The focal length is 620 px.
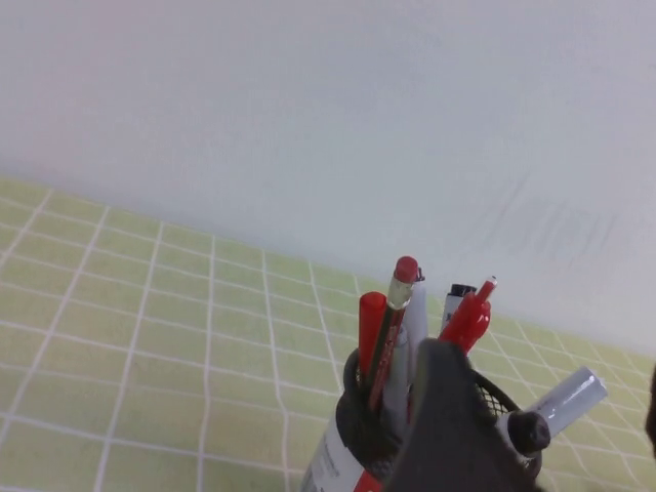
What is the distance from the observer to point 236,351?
0.447 metres

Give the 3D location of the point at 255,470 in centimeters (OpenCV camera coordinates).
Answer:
(-3.6, 12.0, 34.5)

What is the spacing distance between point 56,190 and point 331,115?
24.9 cm

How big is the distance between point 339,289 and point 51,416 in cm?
32.2

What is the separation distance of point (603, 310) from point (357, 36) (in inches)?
15.88

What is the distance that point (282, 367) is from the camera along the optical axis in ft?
1.472

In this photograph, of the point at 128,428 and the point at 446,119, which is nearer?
the point at 128,428

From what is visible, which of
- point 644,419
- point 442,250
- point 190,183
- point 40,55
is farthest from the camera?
point 442,250

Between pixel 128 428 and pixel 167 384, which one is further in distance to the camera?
pixel 167 384

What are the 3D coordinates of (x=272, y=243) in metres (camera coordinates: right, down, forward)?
(-0.047, -0.011, 0.596)

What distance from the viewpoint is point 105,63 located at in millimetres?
503

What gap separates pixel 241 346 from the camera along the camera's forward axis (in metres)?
0.453

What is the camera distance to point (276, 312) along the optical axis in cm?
51.8

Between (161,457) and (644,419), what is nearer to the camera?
(644,419)

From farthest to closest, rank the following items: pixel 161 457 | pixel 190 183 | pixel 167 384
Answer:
pixel 190 183 > pixel 167 384 > pixel 161 457

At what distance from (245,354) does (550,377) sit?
1.023 feet

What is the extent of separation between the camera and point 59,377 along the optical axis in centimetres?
35.8

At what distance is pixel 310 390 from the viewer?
17.12 inches

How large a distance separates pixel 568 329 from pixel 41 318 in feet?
1.759

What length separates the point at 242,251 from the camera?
0.591 metres

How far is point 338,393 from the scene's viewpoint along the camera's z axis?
443 millimetres

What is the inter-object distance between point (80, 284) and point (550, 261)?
1.493 ft

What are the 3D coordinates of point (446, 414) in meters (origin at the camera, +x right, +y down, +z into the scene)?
(0.017, 0.022, 0.084)
